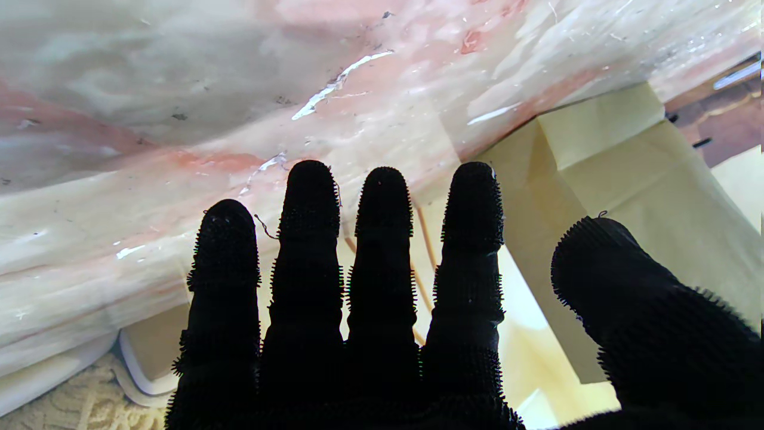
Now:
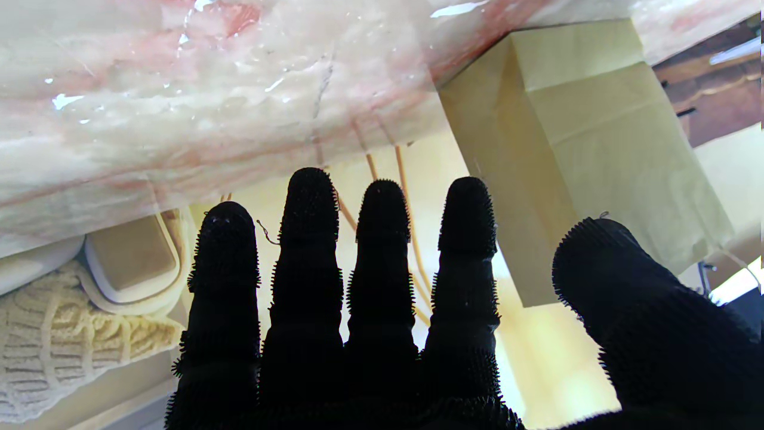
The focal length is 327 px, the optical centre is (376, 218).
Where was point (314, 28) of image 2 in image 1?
[361, 154]
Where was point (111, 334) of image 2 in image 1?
[146, 428]
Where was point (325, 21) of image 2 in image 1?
[372, 148]
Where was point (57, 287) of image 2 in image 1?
[92, 383]
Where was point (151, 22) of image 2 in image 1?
[218, 184]
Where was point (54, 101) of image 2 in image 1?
[117, 252]
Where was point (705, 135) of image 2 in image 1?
[720, 156]
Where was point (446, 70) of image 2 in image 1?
[474, 153]
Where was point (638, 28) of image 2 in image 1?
[654, 86]
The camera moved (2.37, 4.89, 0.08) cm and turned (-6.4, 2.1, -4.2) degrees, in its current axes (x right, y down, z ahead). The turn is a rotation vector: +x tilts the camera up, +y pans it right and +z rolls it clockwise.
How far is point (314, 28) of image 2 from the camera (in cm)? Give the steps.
In image 1: (361, 154)
Lens distortion: small
With the camera's turn undone = (361, 154) rotated by (6.4, -2.1, 4.2) degrees = (355, 113)
Shift in y = 113 - 28 = 85 px
Pixels from centre = 113 - 218 = -105 px
Depth = (focal length * move down - pixels from centre * move ahead) / shift = (327 * 4.89 - (-105) * 0.08) / 85 = (1599.03 - (-8.4)) / 85 = 1607.43 / 85 = 18.9 cm
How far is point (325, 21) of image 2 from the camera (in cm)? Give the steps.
In image 1: (372, 148)
Lens distortion: small
With the camera's turn undone = (372, 148) rotated by (6.4, -2.1, 4.2) degrees = (366, 108)
Shift in y = 108 - 21 = 87 px
Pixels from centre = 108 - 218 = -110 px
Depth = (focal length * move down - pixels from centre * move ahead) / shift = (327 * 4.89 - (-110) * 0.08) / 87 = (1599.03 - (-8.8)) / 87 = 1607.83 / 87 = 18.5 cm
